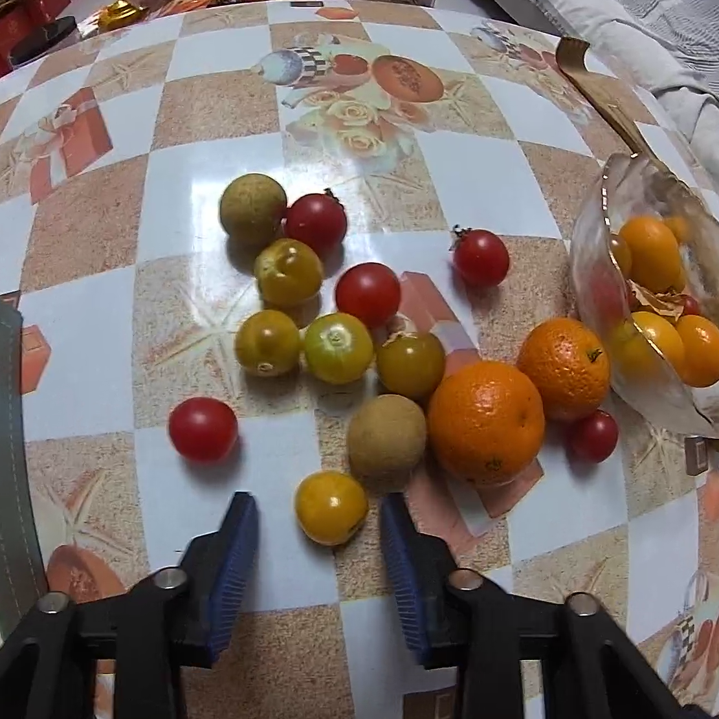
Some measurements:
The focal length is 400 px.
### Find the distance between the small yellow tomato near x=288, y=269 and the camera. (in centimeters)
It's about 12 centimeters away.

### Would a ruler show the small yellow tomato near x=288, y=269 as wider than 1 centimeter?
Yes

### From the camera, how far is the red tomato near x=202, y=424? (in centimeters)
About 12 centimeters.

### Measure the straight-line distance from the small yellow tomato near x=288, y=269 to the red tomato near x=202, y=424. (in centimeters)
Around 6 centimeters.

